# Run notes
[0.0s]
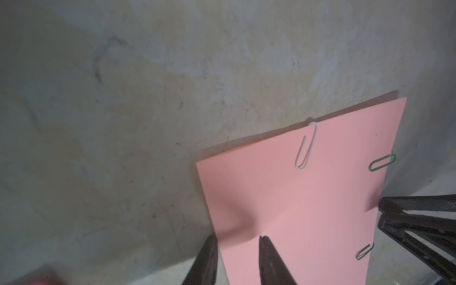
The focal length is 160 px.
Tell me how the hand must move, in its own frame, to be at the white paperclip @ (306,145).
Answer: You'd move 4.3 cm right, 4.8 cm up and 2.4 cm forward.
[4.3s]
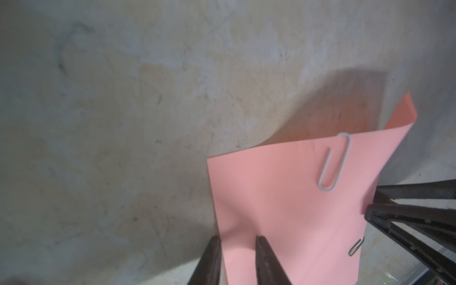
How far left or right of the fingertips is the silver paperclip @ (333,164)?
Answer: Probably 6.4 cm right.
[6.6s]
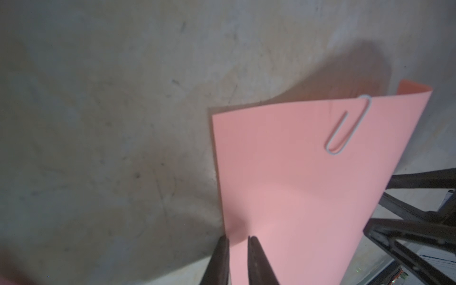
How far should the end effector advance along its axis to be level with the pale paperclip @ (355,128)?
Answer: It's 2.8 cm.
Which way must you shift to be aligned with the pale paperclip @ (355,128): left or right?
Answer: I'd say right.
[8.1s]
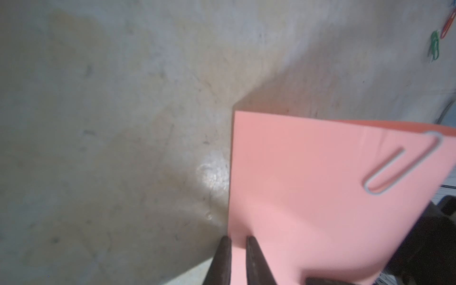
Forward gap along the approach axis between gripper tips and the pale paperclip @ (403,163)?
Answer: Approximately 0.8 cm.
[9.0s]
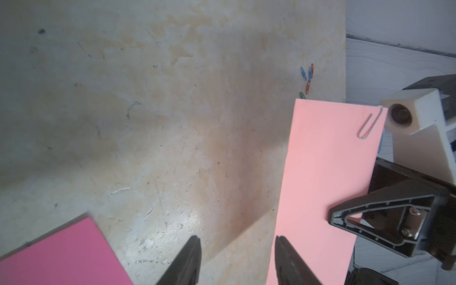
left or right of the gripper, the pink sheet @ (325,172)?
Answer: It's right for the pink sheet @ (325,172).
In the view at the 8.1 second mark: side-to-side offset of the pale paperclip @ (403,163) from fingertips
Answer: Roughly 8.7 cm right for the pale paperclip @ (403,163).
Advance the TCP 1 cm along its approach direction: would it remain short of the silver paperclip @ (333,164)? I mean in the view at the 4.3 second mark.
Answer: Yes
